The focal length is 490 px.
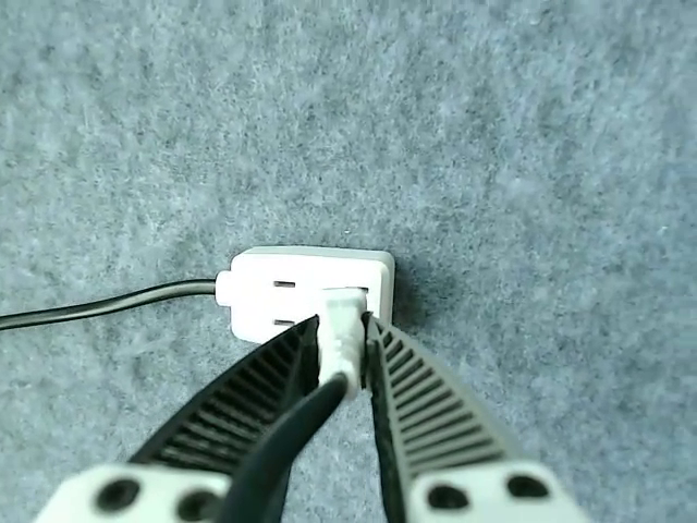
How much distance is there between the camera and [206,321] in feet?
0.579

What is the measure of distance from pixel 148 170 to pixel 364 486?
136 mm

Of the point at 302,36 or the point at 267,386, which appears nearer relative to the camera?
the point at 267,386

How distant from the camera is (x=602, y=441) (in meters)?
0.160

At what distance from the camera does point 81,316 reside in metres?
0.164

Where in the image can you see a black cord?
(110, 304)

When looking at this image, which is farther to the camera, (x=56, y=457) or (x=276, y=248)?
(x=56, y=457)

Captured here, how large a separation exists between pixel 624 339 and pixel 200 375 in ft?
0.471

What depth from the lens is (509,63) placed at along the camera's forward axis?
0.141m

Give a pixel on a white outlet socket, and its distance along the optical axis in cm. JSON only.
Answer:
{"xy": [289, 286], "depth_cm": 15.0}

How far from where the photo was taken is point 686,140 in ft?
0.446

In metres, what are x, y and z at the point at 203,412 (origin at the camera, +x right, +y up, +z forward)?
(-0.027, -0.028, 0.092)

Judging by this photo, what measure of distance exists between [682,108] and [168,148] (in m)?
0.154

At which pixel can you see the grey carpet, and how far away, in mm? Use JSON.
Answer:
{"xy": [523, 131], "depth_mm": 143}

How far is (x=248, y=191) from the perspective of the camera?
0.163 meters

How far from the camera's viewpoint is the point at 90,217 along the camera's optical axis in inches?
6.89

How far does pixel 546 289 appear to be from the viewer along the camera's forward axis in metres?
0.152

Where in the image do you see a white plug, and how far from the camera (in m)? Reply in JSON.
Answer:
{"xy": [345, 306], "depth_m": 0.133}

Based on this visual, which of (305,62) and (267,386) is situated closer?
(267,386)

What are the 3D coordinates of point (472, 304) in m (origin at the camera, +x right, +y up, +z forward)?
(0.039, -0.014, 0.157)

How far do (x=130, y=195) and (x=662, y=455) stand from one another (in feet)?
0.644
